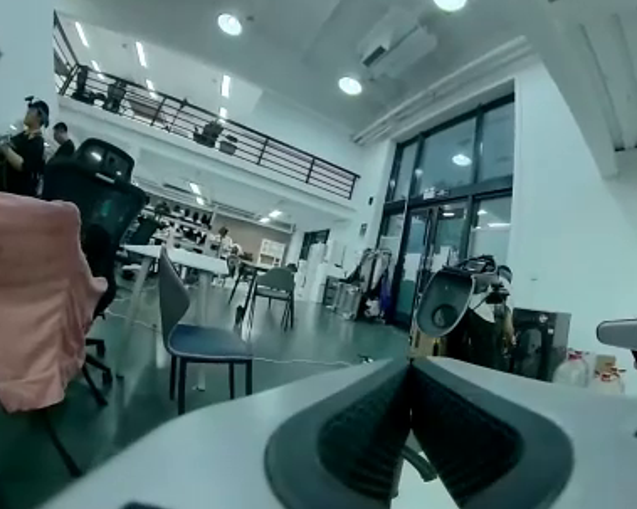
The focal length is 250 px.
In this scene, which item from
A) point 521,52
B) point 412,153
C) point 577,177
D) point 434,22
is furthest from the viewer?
point 412,153

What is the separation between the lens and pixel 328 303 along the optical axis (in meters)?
5.812

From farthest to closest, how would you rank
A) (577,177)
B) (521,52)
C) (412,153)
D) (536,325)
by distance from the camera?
(412,153) → (521,52) → (577,177) → (536,325)

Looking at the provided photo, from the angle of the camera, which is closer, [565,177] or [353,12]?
[565,177]

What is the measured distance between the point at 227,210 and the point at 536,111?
669.6 cm

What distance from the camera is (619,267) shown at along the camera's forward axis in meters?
1.293

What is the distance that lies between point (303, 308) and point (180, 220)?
10.508ft

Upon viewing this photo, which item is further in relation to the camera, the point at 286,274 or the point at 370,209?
the point at 370,209

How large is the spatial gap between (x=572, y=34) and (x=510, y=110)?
3.235m

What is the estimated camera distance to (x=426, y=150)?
498.4 centimetres

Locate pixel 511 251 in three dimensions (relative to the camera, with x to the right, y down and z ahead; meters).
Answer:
(2.297, -0.008, 2.457)

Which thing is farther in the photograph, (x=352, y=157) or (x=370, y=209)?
(x=352, y=157)

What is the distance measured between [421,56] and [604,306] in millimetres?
5032

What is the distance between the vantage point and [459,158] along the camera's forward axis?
4000 millimetres

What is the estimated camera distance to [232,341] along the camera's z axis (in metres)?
1.312

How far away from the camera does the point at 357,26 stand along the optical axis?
395.7 cm

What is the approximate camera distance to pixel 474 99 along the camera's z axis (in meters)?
3.502

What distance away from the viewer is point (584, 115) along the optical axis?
100.5cm

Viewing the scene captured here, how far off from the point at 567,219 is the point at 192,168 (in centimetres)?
680.5

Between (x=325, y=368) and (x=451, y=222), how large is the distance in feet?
10.482

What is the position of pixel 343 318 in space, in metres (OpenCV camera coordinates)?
(0.448, 1.226, 4.847)

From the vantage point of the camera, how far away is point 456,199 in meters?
3.788

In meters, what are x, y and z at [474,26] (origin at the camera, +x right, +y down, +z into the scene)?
(2.387, -4.052, 2.819)
